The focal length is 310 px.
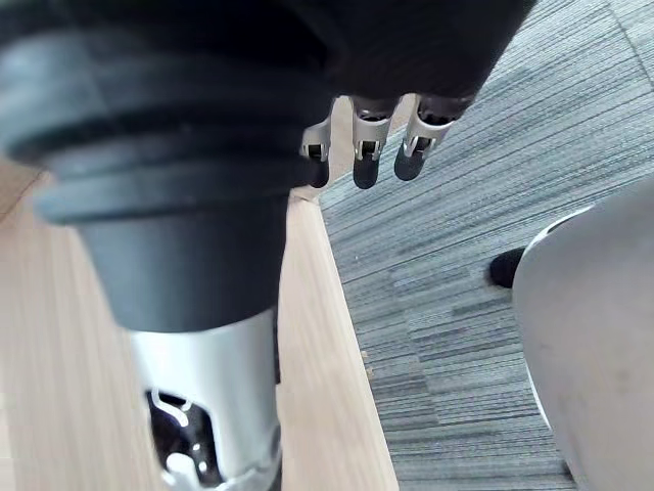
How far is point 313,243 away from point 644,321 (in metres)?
0.58

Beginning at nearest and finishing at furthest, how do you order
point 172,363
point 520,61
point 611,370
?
point 172,363 < point 611,370 < point 520,61

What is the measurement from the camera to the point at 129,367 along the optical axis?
1.029 feet

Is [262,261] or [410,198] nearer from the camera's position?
[262,261]

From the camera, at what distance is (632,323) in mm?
109

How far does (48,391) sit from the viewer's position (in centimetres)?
39.6

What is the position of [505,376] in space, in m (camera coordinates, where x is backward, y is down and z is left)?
(-0.519, 0.202, -0.317)

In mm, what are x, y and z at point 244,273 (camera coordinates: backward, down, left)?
(-61, 3, 15)

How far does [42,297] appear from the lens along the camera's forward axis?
417 mm

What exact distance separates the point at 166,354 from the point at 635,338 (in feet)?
0.50

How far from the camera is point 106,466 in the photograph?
0.32 m

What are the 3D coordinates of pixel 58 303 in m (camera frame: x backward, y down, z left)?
(-0.395, 0.059, 0.335)

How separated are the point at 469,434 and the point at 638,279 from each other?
548mm

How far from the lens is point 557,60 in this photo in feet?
1.65

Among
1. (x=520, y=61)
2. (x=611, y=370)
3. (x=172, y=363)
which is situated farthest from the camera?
(x=520, y=61)

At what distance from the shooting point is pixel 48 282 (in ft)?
1.35

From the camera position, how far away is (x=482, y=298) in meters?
0.54

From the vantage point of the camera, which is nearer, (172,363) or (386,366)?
(172,363)

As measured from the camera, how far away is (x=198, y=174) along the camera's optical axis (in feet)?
0.17

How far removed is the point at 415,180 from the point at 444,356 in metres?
0.34

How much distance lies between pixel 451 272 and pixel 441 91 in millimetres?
534

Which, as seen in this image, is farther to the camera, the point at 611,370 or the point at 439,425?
the point at 439,425

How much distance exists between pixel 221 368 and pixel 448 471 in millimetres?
662
